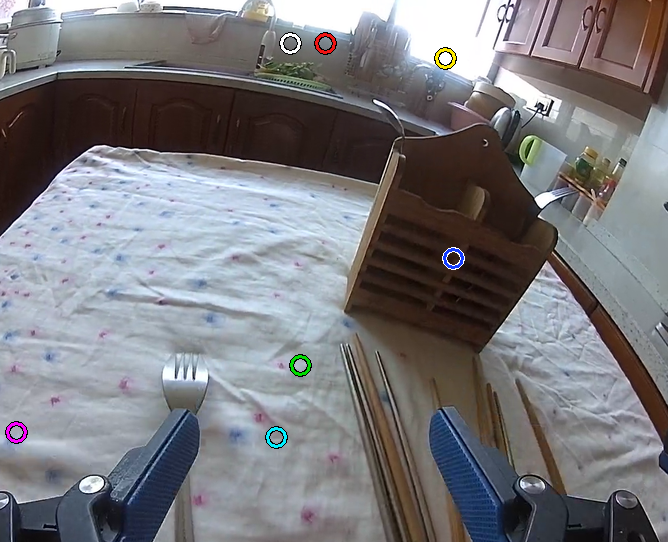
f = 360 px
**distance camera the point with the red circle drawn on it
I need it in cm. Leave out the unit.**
147.5

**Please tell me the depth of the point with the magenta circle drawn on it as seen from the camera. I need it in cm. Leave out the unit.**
13.1

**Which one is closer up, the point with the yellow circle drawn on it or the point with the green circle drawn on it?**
point with the green circle drawn on it

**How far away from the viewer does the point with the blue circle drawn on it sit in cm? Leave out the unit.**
27.8

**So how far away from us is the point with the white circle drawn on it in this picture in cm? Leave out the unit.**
145.1

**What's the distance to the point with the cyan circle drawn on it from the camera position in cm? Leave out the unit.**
19.5

